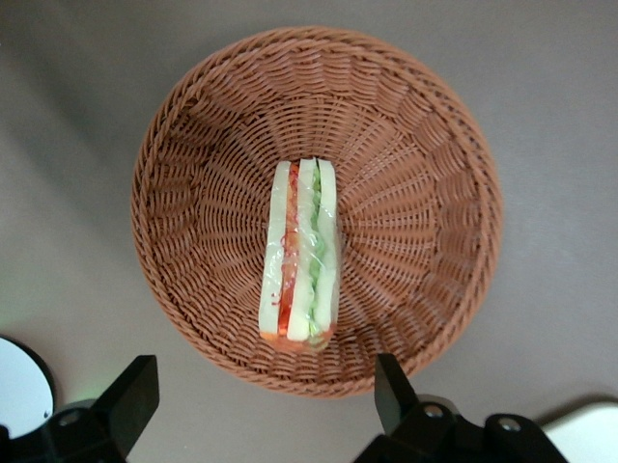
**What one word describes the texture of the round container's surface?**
Woven

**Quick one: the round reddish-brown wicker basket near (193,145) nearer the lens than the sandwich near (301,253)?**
no

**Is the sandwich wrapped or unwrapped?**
Wrapped in clear plastic

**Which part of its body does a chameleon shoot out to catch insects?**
Its long, sticky tongue

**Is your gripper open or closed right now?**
My gripper is open, with its two black fingers spread apart.

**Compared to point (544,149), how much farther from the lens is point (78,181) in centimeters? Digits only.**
8.6

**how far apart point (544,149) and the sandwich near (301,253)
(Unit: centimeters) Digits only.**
21.3

